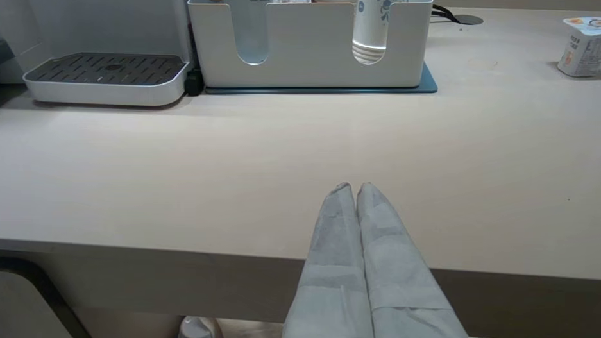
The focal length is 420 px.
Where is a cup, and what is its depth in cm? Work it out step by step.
Position in the image: (589, 47)
Edges: (588, 77), (597, 17)
Apparent size = √((597 - 588)² + (77 - 17)²) = 61 px
Real size ≈ 7.7 cm
Depth = focal length × real size / apparent size = 420 × 7.7 / 61 = 53.0 cm
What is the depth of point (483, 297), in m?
0.34
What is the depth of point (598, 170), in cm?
40.9
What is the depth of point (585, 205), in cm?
37.2
